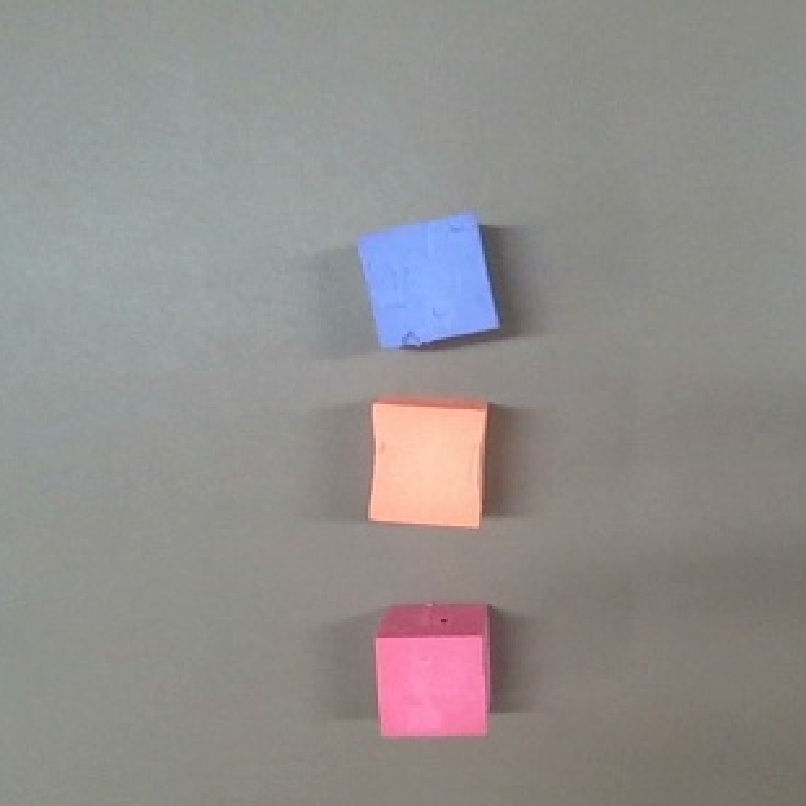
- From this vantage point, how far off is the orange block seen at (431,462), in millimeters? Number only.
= 544
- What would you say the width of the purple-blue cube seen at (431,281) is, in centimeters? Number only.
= 6.3
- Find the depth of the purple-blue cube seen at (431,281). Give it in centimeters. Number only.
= 51.6
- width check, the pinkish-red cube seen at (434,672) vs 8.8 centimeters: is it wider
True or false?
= False
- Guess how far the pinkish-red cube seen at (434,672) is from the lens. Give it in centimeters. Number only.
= 55.7
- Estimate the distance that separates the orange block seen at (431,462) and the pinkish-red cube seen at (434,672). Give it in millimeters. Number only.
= 116
